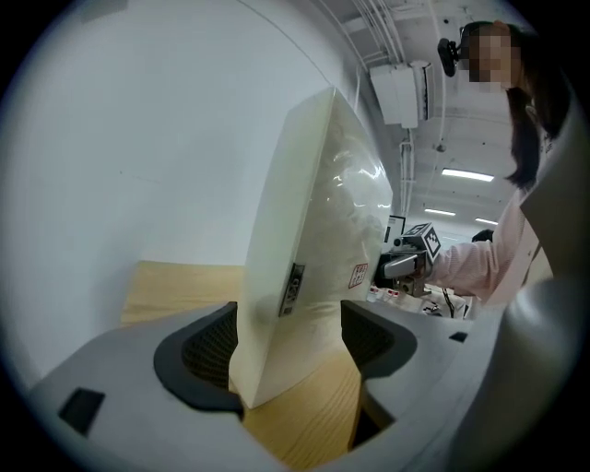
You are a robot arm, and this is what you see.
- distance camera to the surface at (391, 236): 39.7 inches
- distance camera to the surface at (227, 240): 19.6 inches
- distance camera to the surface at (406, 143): 70.8 inches
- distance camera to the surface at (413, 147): 70.2 inches
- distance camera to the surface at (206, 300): 10.8 inches
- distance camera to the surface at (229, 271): 18.4 inches
